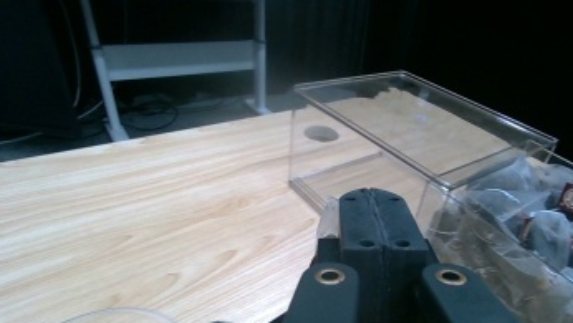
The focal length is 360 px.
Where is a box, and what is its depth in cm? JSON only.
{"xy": [375, 144], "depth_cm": 26.9}
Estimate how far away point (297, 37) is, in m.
2.04
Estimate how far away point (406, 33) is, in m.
1.30
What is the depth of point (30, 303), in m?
0.24
